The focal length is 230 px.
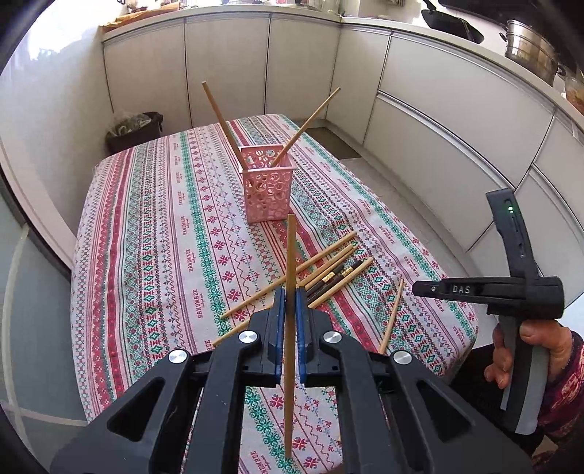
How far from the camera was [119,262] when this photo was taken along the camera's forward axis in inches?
10.88

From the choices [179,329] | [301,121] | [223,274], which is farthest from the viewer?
[301,121]

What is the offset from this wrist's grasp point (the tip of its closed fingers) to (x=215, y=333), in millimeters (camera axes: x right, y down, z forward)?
(-91, 78, 110)

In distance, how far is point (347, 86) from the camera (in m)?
0.99

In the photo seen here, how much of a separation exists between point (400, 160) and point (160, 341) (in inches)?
40.33

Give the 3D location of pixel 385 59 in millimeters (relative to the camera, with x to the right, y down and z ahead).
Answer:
(411, -787, 692)

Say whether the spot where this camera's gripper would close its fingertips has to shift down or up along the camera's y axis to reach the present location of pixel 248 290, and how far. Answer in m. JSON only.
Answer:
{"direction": "down", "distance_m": 0.032}

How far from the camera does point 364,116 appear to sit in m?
0.98

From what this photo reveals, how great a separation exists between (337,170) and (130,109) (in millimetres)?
1034

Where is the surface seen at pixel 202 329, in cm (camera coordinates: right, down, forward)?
(-10.8, 11.0, 24.1)

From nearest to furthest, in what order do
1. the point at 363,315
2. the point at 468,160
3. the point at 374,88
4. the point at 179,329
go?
1. the point at 179,329
2. the point at 363,315
3. the point at 468,160
4. the point at 374,88

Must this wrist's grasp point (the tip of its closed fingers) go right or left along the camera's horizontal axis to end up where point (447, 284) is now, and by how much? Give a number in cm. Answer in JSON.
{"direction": "right", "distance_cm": 12.8}

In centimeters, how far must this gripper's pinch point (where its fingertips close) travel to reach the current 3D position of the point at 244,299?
16.1

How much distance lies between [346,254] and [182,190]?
324 mm

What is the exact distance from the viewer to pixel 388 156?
36.69 inches

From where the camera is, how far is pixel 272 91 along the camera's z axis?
1018 mm

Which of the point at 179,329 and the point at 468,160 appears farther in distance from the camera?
the point at 468,160

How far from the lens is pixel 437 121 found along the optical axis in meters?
0.62

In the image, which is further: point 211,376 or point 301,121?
point 301,121

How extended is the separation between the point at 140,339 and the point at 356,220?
14.94 inches

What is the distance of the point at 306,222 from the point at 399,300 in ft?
0.63

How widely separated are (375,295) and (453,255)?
73.1 centimetres

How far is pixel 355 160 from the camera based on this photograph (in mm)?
1127

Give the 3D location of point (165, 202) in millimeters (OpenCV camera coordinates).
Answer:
(-235, -68, 369)

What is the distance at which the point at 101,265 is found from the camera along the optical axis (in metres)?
0.27

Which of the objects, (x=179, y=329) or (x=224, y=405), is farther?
(x=179, y=329)

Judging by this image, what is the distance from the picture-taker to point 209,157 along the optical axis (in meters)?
0.47
